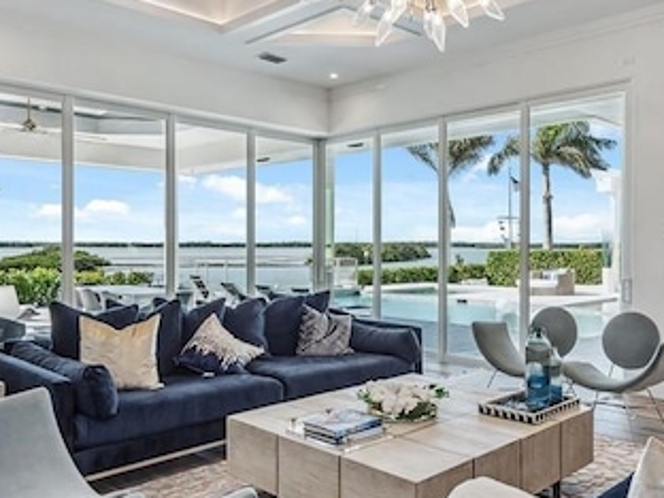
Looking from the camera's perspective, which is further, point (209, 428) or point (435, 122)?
point (435, 122)

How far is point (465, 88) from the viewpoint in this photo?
22.9 feet

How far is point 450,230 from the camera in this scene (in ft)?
24.4

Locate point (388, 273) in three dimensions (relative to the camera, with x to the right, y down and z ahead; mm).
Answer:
(745, 317, 8133)

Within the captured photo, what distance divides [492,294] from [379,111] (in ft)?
8.74

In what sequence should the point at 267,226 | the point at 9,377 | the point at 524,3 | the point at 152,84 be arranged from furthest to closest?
the point at 267,226
the point at 152,84
the point at 524,3
the point at 9,377

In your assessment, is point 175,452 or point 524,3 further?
point 524,3

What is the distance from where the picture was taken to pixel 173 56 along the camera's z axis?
7.04 m

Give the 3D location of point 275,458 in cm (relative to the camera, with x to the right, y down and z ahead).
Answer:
(-26, 101, 309)

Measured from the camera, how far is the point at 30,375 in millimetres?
3652

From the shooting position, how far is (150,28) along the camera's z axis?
6261 millimetres

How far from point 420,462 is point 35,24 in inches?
214

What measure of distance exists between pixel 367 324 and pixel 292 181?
3.61 meters

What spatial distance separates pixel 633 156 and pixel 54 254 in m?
5.49

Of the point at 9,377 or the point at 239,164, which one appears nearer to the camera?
the point at 9,377

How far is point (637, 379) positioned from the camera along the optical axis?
4221 millimetres

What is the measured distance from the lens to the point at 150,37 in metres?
6.54

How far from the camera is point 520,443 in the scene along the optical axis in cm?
290

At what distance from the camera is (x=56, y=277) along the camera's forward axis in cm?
646

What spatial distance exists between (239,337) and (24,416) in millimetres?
2414

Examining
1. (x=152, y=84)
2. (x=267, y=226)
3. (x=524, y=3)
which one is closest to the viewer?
(x=524, y=3)

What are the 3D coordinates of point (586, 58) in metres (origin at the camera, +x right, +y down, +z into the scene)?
(2.40, -1.78, 5.86)

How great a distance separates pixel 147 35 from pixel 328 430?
192 inches
